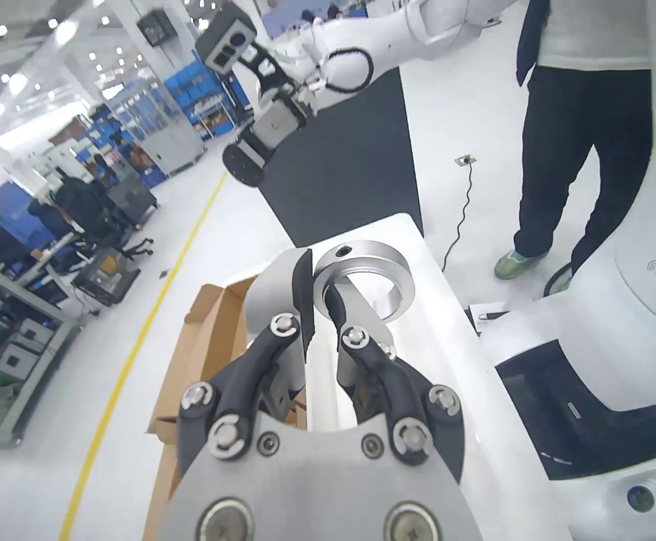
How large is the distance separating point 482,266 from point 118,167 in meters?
5.633

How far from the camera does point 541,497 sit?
24.5cm

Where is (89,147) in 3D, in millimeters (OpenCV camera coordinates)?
(-3868, -2130, 3837)

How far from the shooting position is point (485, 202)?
4.939 ft

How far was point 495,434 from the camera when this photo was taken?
0.995 ft

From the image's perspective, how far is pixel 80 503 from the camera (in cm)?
123.2

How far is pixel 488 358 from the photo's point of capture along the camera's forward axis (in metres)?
0.361

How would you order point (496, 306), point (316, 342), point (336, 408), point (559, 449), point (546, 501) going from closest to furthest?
point (546, 501)
point (336, 408)
point (316, 342)
point (559, 449)
point (496, 306)

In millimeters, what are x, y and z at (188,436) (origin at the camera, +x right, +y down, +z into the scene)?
(-35, 44, 64)

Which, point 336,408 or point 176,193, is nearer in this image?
point 336,408

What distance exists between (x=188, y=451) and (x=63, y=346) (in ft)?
12.249

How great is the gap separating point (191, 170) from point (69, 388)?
4712mm

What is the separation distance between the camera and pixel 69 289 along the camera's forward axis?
2475 mm

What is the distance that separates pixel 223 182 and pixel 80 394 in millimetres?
3219

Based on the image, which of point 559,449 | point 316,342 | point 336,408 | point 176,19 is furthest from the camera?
point 176,19

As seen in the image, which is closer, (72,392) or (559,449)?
(559,449)

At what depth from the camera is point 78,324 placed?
257.7 centimetres

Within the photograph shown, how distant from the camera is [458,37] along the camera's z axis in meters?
0.386

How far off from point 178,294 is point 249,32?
2399 mm

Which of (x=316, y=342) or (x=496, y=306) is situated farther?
(x=496, y=306)

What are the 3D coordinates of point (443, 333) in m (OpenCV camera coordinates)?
(0.212, 0.102, 0.416)

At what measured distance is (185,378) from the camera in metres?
0.647

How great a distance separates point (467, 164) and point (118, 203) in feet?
15.093
